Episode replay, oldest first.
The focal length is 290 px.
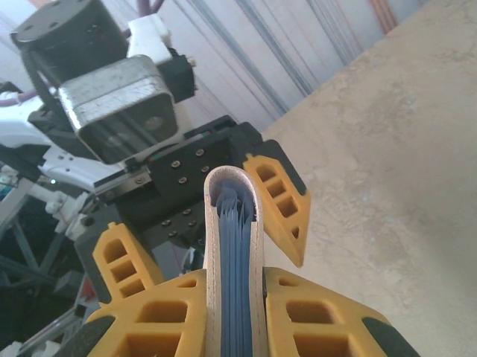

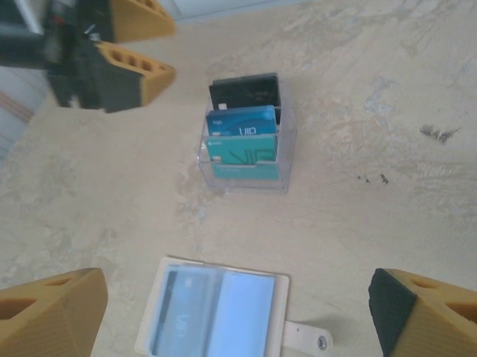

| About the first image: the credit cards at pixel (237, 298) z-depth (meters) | 0.074 |
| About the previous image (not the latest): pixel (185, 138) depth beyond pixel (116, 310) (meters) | 0.121 |
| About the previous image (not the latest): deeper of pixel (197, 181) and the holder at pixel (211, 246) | pixel (197, 181) |
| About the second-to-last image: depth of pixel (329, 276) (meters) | 0.374 |
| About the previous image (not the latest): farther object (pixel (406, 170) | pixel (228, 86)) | pixel (228, 86) |
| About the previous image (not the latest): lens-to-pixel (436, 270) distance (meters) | 0.300 |
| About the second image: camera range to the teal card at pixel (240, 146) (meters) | 0.346 |
